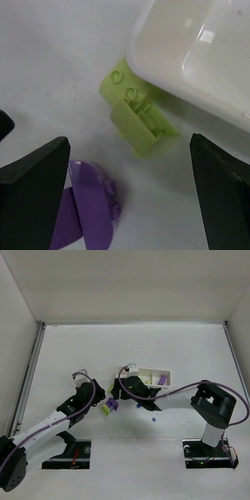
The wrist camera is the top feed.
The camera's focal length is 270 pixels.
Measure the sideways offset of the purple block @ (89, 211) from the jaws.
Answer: Around 2.6 cm to the left.
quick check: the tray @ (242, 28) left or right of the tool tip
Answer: From what I can see, right.
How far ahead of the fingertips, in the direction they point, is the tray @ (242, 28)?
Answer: 6.5 cm more.
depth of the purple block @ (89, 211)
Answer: Its depth is about 17.0 cm.
